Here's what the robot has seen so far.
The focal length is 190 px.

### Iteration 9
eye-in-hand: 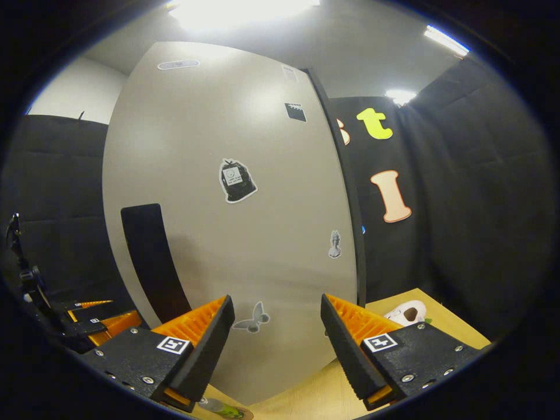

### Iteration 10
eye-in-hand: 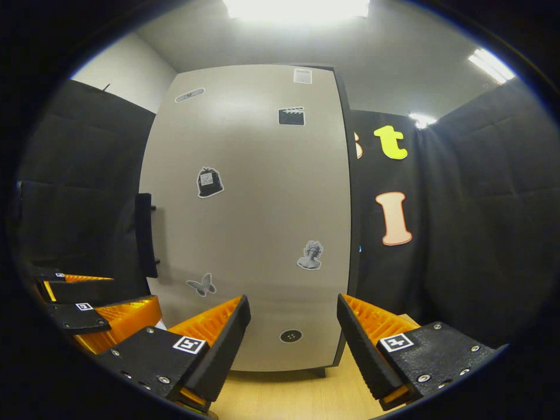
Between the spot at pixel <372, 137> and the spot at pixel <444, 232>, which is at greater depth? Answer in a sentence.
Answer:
Out of the spot at pixel <372, 137> and the spot at pixel <444, 232>, the one further from the camera is the spot at pixel <372, 137>.
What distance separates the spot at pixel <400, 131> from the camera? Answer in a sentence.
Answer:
In camera coordinates, the spot at pixel <400, 131> has a depth of 956 millimeters.
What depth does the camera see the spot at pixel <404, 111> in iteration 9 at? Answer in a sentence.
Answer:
Seen from the camera, the spot at pixel <404, 111> in iteration 9 lies at a depth of 868 millimeters.
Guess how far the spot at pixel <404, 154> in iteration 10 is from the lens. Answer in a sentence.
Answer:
The distance between the lens and the spot at pixel <404, 154> in iteration 10 is 915 millimeters.
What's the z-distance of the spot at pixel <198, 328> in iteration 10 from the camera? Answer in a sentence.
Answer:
The z-distance from the camera to the spot at pixel <198, 328> in iteration 10 is 83 millimeters.
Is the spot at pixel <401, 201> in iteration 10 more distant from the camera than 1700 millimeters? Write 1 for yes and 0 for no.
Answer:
0
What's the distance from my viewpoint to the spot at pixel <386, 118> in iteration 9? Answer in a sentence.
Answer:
From where the picture was taken, the spot at pixel <386, 118> in iteration 9 is about 931 millimeters away.
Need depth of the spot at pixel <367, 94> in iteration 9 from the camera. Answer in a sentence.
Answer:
The distance from the camera to the spot at pixel <367, 94> in iteration 9 is 983 millimeters.
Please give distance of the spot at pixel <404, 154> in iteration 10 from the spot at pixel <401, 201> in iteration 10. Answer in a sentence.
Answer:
The Euclidean distance from the spot at pixel <404, 154> in iteration 10 to the spot at pixel <401, 201> in iteration 10 measures 357 millimeters.
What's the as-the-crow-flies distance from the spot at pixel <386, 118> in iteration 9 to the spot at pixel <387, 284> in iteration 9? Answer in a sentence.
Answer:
The segment joining the spot at pixel <386, 118> in iteration 9 and the spot at pixel <387, 284> in iteration 9 has a length of 1124 millimeters.
